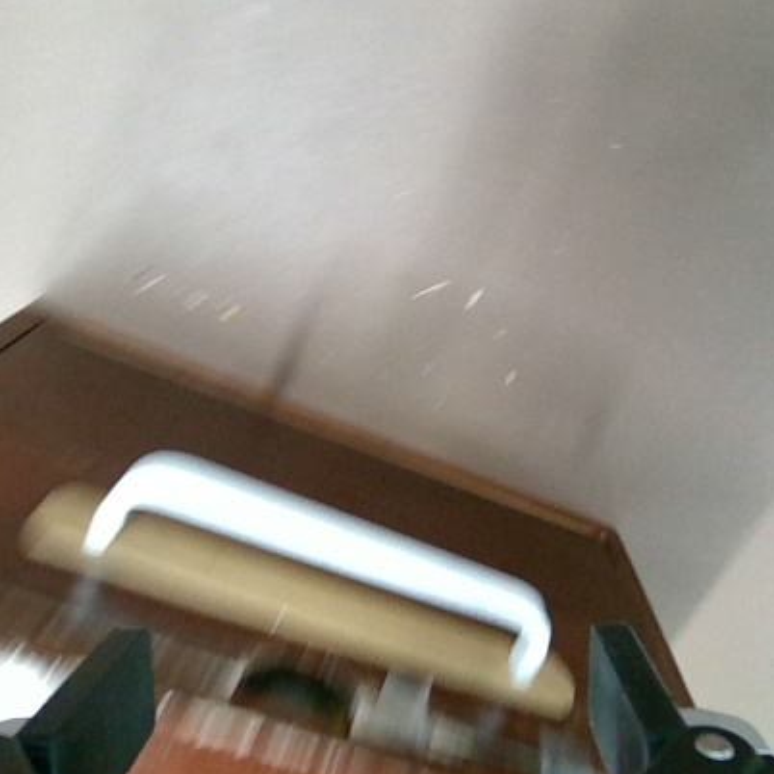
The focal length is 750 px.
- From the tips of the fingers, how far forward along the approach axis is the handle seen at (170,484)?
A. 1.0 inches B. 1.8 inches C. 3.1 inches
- C.
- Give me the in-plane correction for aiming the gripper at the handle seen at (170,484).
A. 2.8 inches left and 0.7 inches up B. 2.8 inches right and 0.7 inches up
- A.
